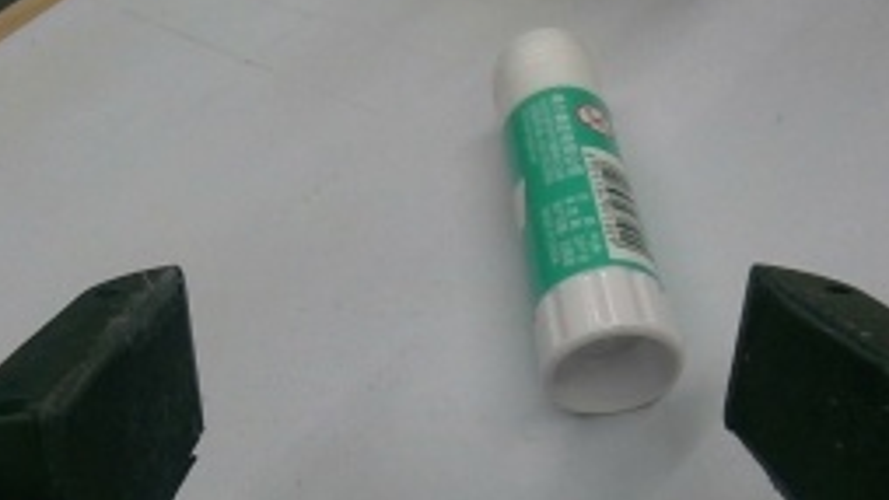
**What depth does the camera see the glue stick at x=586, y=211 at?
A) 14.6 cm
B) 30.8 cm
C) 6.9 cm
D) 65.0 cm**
A

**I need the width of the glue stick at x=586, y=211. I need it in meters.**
0.023 m

